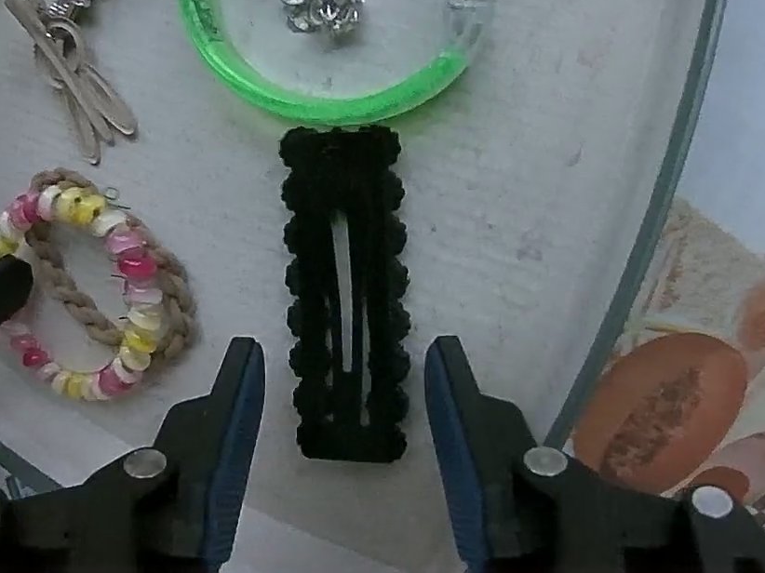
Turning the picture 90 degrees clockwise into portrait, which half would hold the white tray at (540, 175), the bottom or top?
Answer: bottom
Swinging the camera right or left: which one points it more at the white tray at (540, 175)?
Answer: right
